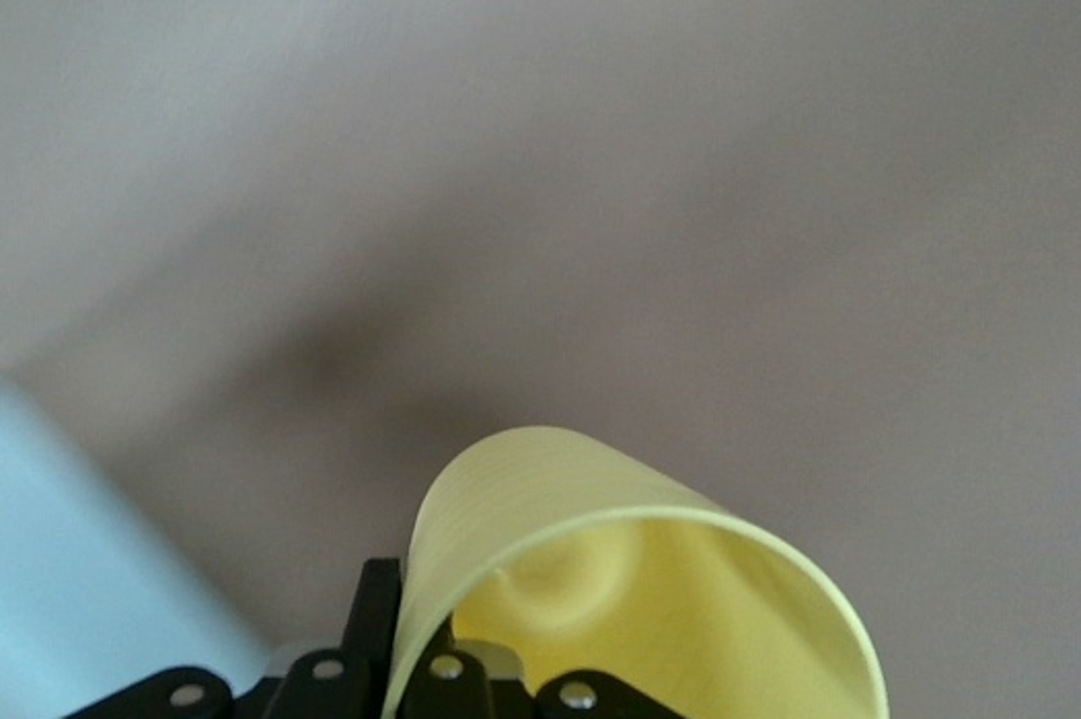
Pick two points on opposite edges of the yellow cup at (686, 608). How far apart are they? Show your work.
Real span ≈ 8.3 cm
Edges: (406, 589), (857, 620)
Span in pixels = sqrt((857 - 406)^2 + (620 - 589)^2) = 452 px
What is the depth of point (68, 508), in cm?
27.0
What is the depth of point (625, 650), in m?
0.204
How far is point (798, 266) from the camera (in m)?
0.288
